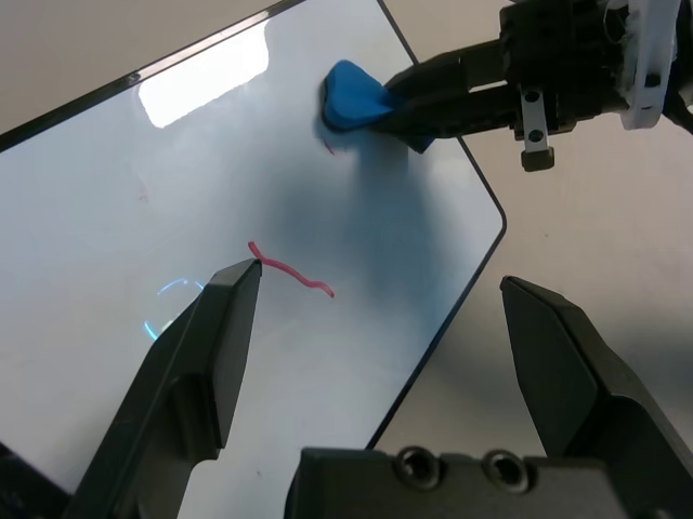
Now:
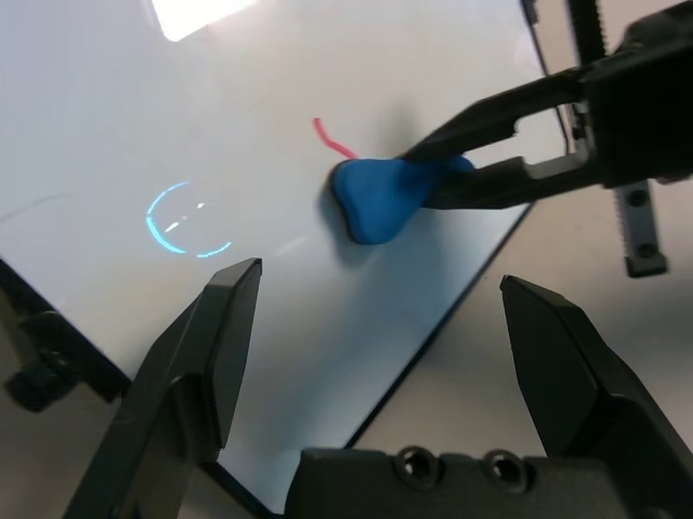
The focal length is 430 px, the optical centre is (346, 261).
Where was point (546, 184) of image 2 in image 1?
moved
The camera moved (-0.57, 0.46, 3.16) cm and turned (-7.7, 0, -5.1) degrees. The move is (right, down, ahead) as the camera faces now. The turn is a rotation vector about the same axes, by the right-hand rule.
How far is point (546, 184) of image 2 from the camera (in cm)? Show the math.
Match in image 1: it moved, so can't triangulate
Depth by eye ~ 18.2 cm
